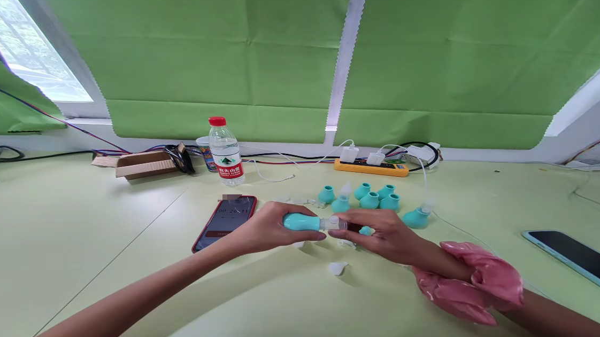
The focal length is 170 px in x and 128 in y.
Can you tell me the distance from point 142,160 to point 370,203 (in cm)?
62.6

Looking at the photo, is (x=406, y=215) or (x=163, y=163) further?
(x=163, y=163)

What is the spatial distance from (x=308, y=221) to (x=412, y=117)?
54.9cm

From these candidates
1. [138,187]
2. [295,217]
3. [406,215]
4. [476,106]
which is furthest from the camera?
[476,106]

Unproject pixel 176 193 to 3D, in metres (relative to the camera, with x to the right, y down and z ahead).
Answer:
(-0.309, 0.083, 0.411)

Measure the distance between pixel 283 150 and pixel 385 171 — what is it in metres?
0.345

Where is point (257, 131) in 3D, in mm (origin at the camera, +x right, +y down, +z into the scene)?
(-142, -162, 562)

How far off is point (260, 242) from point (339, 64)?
0.585 meters

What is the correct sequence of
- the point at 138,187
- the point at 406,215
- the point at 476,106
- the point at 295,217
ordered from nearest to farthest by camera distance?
the point at 295,217, the point at 406,215, the point at 138,187, the point at 476,106

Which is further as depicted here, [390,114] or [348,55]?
[390,114]

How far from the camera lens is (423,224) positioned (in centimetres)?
33.2

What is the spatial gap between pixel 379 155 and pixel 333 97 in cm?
27.1

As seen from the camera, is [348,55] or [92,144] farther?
[92,144]

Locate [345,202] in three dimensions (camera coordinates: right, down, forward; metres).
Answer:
(0.093, 0.092, 0.349)

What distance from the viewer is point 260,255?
0.269 m

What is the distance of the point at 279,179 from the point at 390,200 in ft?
0.917

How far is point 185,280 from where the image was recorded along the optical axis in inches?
6.34

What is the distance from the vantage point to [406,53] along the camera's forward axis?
0.429 meters

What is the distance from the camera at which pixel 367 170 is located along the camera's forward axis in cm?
53.6

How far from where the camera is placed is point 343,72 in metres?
0.484

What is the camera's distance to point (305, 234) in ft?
0.633

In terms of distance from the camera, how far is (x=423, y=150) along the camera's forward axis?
575 mm

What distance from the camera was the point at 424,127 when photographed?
558 millimetres
